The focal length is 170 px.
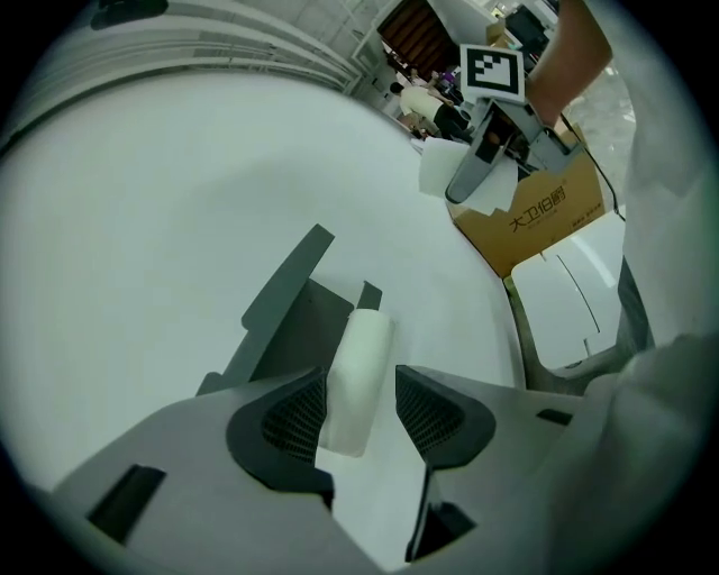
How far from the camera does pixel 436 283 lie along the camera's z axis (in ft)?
1.311

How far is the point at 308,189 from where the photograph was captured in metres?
0.295

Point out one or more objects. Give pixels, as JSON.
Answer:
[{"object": "old roll", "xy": [357, 377]}]

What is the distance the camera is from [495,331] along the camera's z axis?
1.713ft

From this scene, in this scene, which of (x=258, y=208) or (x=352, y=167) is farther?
(x=352, y=167)

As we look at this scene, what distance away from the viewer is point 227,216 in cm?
18.2

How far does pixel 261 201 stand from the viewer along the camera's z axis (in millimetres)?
222

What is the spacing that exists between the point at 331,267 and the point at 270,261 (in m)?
0.087

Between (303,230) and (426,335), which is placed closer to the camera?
(303,230)

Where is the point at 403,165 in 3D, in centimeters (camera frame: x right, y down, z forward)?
(25.6, -70.0, 85.3)

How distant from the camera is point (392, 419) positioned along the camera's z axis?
18.8 centimetres

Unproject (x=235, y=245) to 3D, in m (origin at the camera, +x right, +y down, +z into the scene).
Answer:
(-0.150, -0.048, 0.175)

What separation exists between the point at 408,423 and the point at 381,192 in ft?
1.755

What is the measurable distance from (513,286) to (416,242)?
894mm

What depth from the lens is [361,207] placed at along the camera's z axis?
36.7 centimetres

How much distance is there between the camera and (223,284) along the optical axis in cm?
15.1

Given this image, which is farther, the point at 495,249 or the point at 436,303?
the point at 495,249

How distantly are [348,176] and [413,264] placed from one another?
11.37 inches
